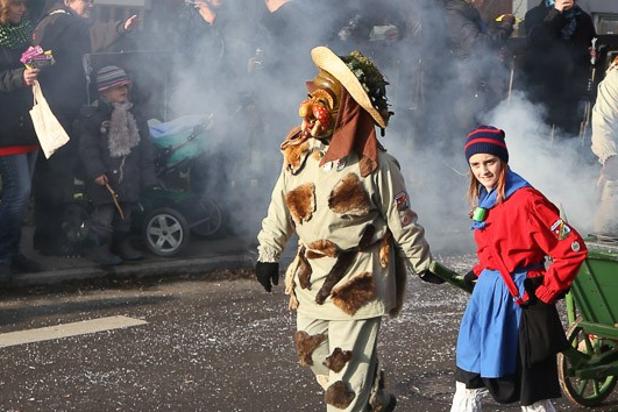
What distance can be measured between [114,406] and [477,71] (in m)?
5.95

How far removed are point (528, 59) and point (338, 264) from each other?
21.7 feet

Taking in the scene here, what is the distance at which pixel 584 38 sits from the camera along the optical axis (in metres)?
13.1

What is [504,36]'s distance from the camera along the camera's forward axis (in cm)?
1304

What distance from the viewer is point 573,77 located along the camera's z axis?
13178 millimetres

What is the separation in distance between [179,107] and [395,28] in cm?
176

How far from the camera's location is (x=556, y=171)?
9.39 meters

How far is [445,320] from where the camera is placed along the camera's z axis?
9650 millimetres

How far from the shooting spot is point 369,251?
687cm

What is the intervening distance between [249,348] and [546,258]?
9.07ft

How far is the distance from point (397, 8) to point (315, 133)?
5.98 metres

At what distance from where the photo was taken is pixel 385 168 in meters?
6.88

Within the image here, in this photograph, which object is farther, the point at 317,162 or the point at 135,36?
the point at 135,36

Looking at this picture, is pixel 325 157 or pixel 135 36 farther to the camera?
pixel 135 36

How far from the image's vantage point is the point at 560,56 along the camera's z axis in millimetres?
13073

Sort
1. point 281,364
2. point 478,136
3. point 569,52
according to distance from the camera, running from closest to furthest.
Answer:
point 478,136
point 281,364
point 569,52

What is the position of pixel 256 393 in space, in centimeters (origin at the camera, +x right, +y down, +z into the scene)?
(-26, 94, 805)

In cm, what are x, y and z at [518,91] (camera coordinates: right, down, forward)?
(172, -94, 1320)

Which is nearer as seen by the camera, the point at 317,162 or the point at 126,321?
the point at 317,162

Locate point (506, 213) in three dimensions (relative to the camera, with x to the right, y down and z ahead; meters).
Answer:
(0.80, 0.03, 6.46)

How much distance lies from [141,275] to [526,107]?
12.7 ft

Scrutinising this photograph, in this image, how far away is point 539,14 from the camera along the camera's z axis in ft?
43.0

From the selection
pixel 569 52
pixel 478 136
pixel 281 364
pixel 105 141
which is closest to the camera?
pixel 478 136
